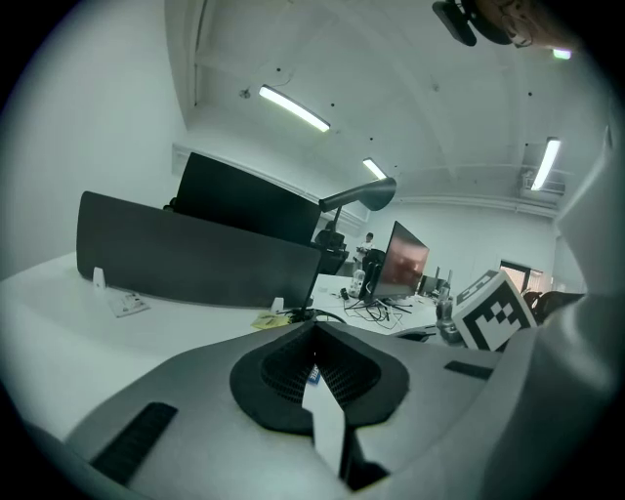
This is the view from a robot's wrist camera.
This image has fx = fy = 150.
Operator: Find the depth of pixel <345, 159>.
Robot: 3.425 metres from the camera.
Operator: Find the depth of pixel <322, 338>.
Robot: 0.094 metres from the camera.
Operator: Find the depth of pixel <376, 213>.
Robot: 4.297 metres from the camera.
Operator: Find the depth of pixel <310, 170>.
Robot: 3.377 metres from the camera.
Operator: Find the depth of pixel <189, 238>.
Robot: 0.319 metres from the camera.
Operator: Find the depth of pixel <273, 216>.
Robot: 0.603 metres from the camera.
